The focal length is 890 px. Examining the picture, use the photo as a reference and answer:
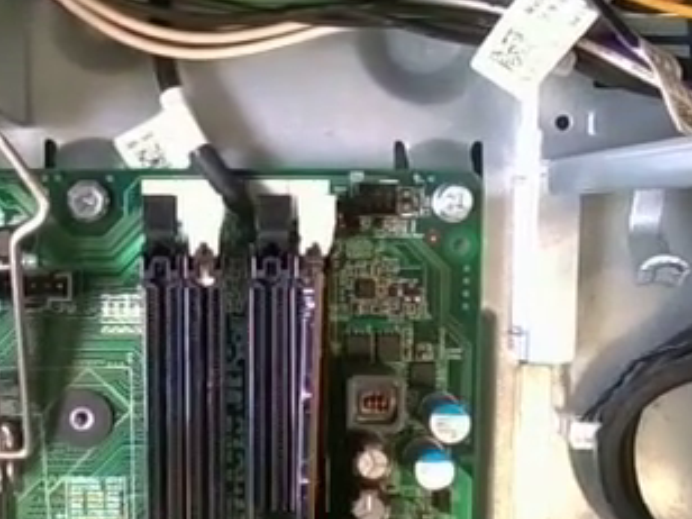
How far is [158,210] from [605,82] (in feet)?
0.303

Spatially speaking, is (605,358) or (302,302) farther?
(605,358)

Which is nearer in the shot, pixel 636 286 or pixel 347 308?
pixel 347 308

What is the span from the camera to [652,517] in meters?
0.203

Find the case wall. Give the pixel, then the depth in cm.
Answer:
(605, 331), 20.1 cm

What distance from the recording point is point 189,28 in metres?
0.170

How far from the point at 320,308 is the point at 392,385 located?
2.5 centimetres

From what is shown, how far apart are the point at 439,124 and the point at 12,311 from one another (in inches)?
3.72

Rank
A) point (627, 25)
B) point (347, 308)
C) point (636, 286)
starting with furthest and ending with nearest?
1. point (636, 286)
2. point (347, 308)
3. point (627, 25)

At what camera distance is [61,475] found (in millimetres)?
172

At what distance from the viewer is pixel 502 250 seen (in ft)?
0.625

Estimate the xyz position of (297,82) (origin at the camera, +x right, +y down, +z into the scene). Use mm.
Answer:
(-10, -36, 184)

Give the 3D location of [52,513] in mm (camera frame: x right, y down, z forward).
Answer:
(-59, 51, 172)

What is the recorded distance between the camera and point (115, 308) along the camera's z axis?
0.171 meters

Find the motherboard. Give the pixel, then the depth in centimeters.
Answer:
(86, 353), 17.1 centimeters

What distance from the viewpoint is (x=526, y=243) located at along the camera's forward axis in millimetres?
190

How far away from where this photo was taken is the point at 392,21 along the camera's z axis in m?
0.176

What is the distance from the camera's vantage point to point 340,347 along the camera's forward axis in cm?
17.4

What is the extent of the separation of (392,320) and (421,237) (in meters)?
0.018
